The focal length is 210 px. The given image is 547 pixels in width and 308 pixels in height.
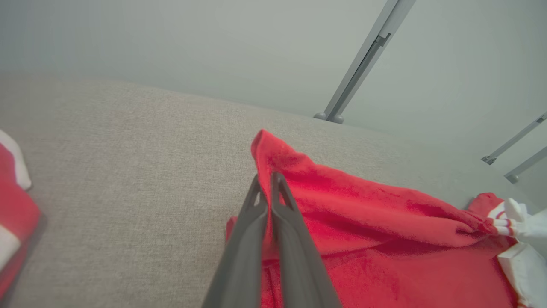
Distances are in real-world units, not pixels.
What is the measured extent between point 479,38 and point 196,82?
82.3 centimetres

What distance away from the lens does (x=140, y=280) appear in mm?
122

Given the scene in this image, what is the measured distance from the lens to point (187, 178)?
184mm

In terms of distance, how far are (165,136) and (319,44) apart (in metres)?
0.480

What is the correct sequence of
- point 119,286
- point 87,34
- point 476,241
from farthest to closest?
1. point 87,34
2. point 476,241
3. point 119,286

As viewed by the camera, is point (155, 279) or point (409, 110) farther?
point (409, 110)

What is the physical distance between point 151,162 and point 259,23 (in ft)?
1.434

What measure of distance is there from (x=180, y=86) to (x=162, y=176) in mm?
447

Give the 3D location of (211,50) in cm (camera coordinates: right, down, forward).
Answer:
(-14.6, -27.0, 49.6)

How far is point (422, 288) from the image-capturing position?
0.176 meters

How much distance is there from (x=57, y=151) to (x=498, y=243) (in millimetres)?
486

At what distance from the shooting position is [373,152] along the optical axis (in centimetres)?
32.9

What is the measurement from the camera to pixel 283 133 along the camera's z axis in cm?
28.8

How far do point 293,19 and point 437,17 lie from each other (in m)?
0.391

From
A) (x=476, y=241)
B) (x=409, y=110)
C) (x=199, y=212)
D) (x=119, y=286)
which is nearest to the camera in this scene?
(x=119, y=286)

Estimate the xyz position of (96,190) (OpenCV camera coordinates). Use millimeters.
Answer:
(-131, 20, 152)

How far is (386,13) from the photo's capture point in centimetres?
50.6

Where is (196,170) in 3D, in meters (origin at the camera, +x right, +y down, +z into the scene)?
(-0.070, 0.007, 0.193)

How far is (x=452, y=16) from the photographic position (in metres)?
0.527

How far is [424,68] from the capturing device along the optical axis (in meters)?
0.629

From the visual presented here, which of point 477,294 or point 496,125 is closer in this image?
point 477,294

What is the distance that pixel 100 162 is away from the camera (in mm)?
170

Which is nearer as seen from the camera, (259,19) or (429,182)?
(429,182)
